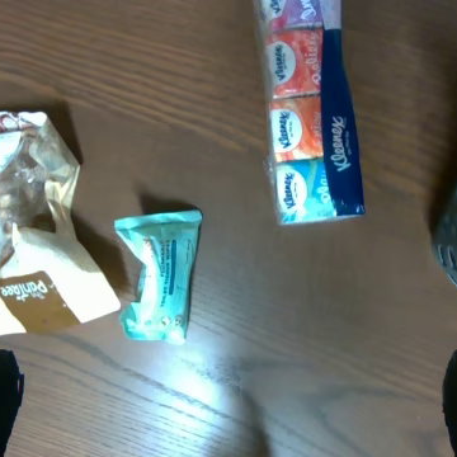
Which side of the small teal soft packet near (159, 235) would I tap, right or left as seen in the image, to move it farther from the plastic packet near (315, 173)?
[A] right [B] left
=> A
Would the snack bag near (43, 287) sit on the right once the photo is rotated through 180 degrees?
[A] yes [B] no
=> A
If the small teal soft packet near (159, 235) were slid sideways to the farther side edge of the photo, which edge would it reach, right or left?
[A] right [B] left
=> A
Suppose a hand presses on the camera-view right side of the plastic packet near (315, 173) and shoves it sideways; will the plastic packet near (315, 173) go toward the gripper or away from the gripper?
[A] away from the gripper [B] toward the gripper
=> B
